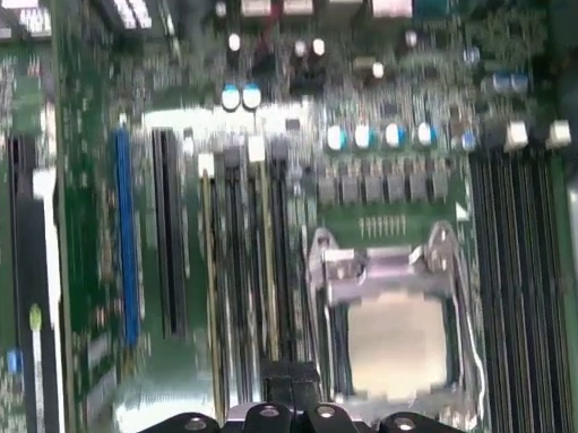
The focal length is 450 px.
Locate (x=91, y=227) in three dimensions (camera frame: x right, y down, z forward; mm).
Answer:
(-66, 4, 144)

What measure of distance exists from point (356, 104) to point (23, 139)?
15.0cm

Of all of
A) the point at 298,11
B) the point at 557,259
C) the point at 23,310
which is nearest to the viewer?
the point at 23,310

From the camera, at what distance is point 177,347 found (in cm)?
19.4

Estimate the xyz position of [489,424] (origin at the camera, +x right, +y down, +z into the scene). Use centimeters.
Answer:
(9.1, 9.5, 20.9)

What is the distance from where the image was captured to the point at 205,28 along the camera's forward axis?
7.86 inches

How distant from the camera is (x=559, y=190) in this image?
218 millimetres

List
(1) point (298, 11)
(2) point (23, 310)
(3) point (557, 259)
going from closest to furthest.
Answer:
(2) point (23, 310), (1) point (298, 11), (3) point (557, 259)

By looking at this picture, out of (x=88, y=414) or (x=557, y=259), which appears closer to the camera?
(x=88, y=414)

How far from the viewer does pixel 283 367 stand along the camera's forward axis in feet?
0.503

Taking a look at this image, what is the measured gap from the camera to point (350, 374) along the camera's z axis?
0.197 metres

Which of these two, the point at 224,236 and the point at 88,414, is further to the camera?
the point at 224,236

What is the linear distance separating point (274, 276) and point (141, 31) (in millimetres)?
122

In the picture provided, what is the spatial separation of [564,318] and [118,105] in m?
0.227

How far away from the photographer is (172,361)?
19.3 cm

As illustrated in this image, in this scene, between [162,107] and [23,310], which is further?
[162,107]

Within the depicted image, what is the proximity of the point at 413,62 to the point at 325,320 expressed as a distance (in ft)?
0.414

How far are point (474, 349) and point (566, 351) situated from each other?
0.149 feet

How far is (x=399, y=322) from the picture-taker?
20.0 centimetres

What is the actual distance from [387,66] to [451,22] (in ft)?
0.129

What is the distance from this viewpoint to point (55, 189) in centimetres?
12.5

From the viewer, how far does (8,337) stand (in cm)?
18.4

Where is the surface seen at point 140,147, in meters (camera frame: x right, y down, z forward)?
(-0.066, -0.031, 0.194)
